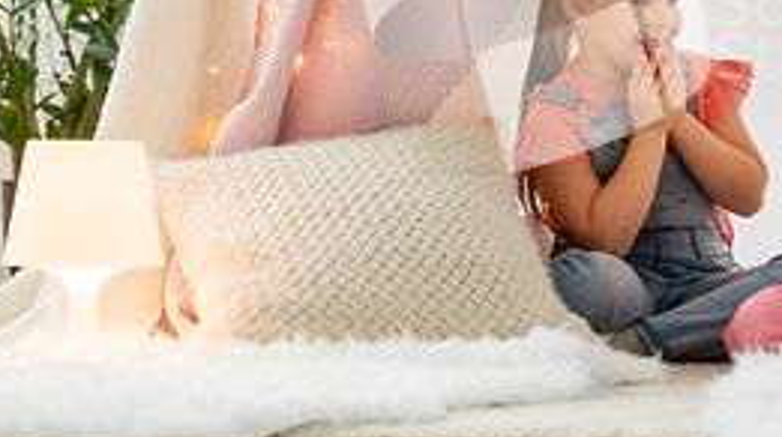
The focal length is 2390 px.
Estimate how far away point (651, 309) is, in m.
3.177
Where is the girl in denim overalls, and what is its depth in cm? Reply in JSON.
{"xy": [639, 151], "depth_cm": 318.7}
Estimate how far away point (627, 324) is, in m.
3.112
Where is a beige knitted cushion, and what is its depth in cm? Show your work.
Pixel: (358, 240)
Edge pixels: (166, 225), (537, 249)
Size in pixels = sqrt((537 - 166)^2 + (249 - 225)^2) = 372 px
Physical size: about 45.3 cm
Depth = focal length * physical size / size in pixels = 2390 * 45.3 / 372 = 291.0 cm
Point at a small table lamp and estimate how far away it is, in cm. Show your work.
Pixel: (85, 219)
Edge pixels: (76, 336), (88, 142)
Size in pixels = sqrt((88 - 76)^2 + (336 - 142)^2) = 194 px
Physical size: about 23.6 cm
Depth = focal length * physical size / size in pixels = 2390 * 23.6 / 194 = 290.7 cm
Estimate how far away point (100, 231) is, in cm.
287.2
